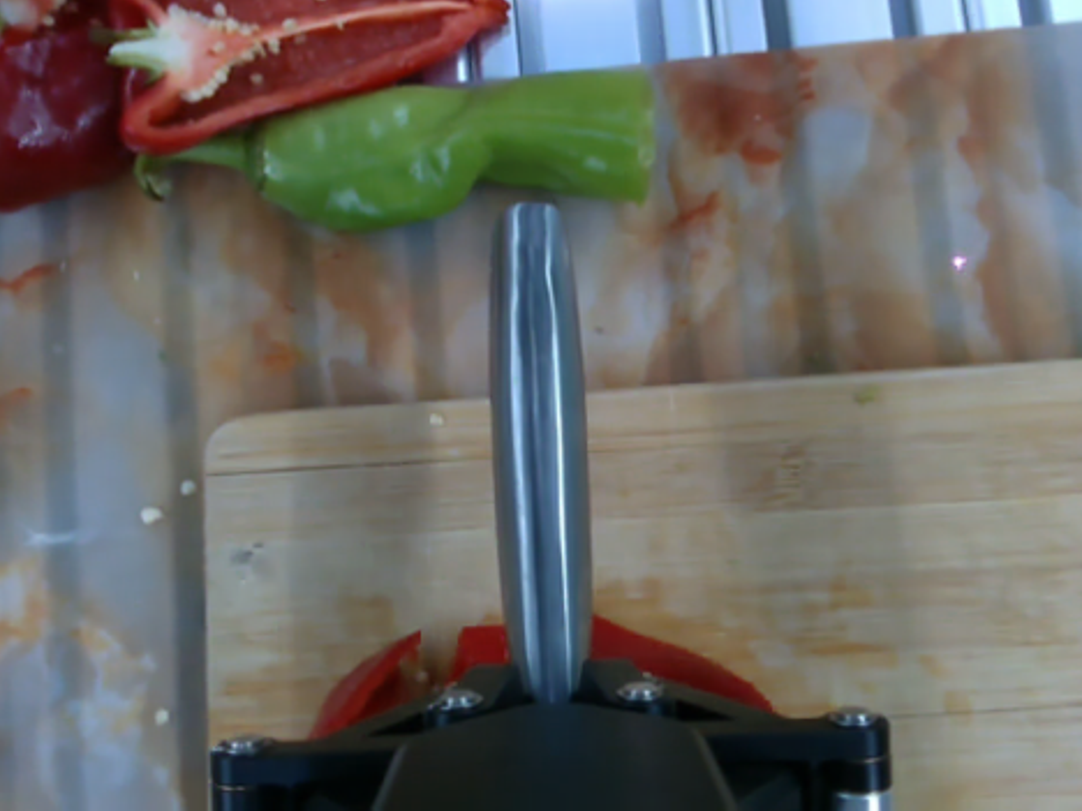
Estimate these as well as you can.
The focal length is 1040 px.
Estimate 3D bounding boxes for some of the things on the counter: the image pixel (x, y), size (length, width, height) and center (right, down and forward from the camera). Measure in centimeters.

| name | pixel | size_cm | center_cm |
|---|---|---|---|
| green pepper | [398, 155] | [15.4, 4.1, 3.0] | [-4.2, -7.5, 32.6] |

